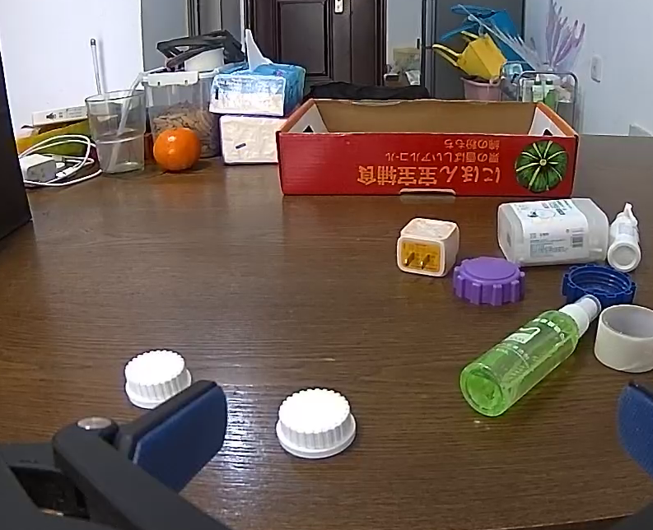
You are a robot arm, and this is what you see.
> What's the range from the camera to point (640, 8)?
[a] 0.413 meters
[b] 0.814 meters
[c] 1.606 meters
[c]
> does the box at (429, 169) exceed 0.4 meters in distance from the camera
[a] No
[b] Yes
[b]
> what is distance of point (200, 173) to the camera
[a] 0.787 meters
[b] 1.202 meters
[a]
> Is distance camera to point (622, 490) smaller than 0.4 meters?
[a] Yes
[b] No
[a]
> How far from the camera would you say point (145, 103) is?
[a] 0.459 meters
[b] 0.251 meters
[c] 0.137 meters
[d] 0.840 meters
[d]
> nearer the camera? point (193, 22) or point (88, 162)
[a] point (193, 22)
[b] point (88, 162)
[b]
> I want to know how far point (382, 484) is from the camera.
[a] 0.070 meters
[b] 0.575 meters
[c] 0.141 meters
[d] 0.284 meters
[d]
